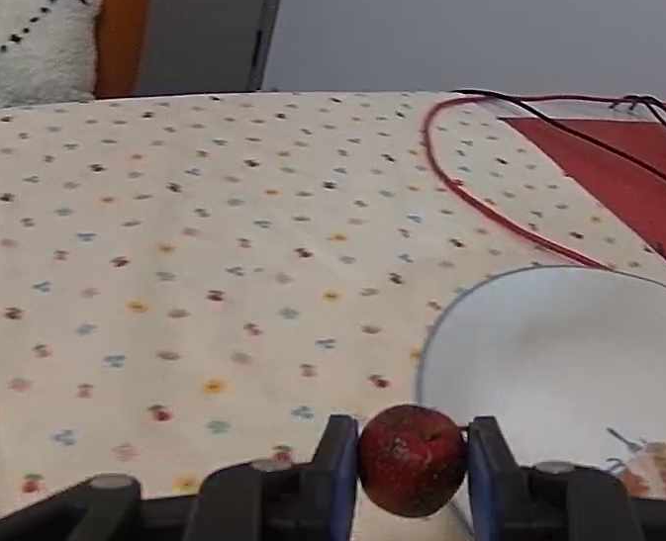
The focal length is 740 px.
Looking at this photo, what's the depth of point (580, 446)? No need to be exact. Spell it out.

twenty-eight centimetres

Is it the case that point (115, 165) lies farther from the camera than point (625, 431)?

yes

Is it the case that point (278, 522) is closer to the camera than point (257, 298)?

yes

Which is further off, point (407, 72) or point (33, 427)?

point (407, 72)

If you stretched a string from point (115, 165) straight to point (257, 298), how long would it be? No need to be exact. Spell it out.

thirteen centimetres

